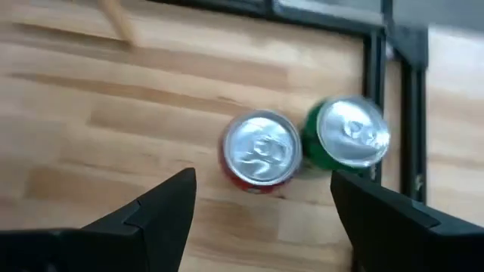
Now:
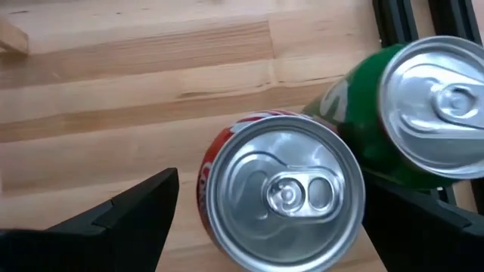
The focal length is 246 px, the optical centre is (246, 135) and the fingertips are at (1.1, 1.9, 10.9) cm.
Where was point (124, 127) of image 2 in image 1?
[175, 106]
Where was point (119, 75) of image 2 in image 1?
[184, 73]
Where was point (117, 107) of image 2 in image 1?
[175, 92]
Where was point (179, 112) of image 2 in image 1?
[212, 107]
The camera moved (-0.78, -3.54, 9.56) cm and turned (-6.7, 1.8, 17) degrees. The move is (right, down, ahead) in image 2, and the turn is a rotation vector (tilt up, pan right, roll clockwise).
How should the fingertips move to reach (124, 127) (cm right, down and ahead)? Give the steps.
Same point in image 1: (175, 106)
Lens distortion: small
Corrected for the turn = (175, 106) rotated by (6.7, -1.8, -17) degrees = (156, 100)
Parallax in x = 156 - 124 = 32 px
Pixels from centre = 156 - 246 = -90 px
Depth = (focal length * move right - pixels from centre * move ahead) / parallax = (246 * (-0.78) - (-90) * 9.56) / 32 = (-191.88 - (-860.4)) / 32 = 668.52 / 32 = 20.9 cm
Right of the camera = (x - centre x) * depth / focal length = (124 - 246) * 20.9 / 246 = -10.4 cm
Down from the camera = (y - centre y) * depth / focal length = (127 - 135) * 20.9 / 246 = -0.7 cm
Offset = (right, down, depth) - fingertips = (-10.4, -0.7, 20.9) - (1.1, 1.9, 10.9) = (-11.5, -2.6, 10.0) cm
Between the fingers? no
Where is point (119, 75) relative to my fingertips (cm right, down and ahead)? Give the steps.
Same point in image 1: (184, 73)
Lens distortion: small
Corrected for the turn = (184, 73) rotated by (6.7, -1.8, -17) degrees = (153, 64)
Parallax in x = 153 - 119 = 34 px
Pixels from centre = 153 - 246 = -93 px
Depth = (focal length * move right - pixels from centre * move ahead) / parallax = (246 * (-0.78) - (-93) * 9.56) / 34 = (-191.88 - (-889.08)) / 34 = 697.2 / 34 = 20.5 cm
Right of the camera = (x - centre x) * depth / focal length = (119 - 246) * 20.5 / 246 = -10.6 cm
Down from the camera = (y - centre y) * depth / focal length = (75 - 135) * 20.5 / 246 = -5.0 cm
Offset = (right, down, depth) - fingertips = (-10.6, -5.0, 20.5) - (1.1, 1.9, 10.9) = (-11.7, -6.9, 9.6) cm
Between the fingers? no
